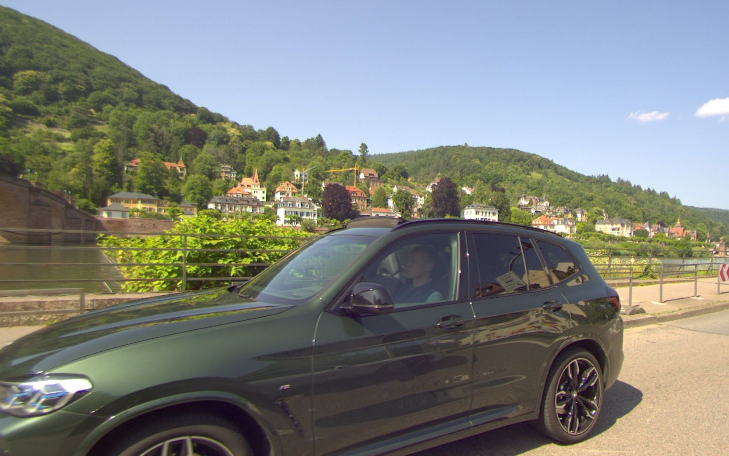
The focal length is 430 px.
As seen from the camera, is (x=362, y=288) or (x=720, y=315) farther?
(x=720, y=315)

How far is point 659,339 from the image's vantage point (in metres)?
6.52

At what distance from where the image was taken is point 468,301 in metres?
2.80

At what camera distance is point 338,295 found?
239 cm

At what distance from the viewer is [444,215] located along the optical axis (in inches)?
137

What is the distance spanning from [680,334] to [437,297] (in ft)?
20.3

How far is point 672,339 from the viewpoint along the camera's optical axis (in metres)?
6.49

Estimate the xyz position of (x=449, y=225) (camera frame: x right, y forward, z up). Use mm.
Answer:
(604, 3055, 17)

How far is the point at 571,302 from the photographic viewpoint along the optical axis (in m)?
3.28

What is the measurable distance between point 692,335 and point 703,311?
3387 mm

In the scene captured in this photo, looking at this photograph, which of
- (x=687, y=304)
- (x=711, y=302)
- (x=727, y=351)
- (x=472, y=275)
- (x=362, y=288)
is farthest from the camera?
(x=711, y=302)

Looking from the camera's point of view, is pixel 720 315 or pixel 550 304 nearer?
pixel 550 304

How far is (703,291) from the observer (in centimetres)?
1125

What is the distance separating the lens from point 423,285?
3.27m

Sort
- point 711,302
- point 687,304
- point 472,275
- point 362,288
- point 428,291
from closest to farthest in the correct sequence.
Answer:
point 362,288
point 472,275
point 428,291
point 687,304
point 711,302

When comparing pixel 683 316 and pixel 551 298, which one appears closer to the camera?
pixel 551 298

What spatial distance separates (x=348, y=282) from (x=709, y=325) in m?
8.51

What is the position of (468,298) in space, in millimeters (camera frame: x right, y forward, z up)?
(711, 2912, -466)

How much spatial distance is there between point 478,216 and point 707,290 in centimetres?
1192

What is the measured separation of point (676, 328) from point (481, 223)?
268 inches

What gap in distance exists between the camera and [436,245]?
127 inches

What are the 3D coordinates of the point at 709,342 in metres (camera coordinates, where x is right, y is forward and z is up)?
(5.24, 6.27, -1.66)

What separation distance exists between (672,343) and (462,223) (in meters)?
5.24
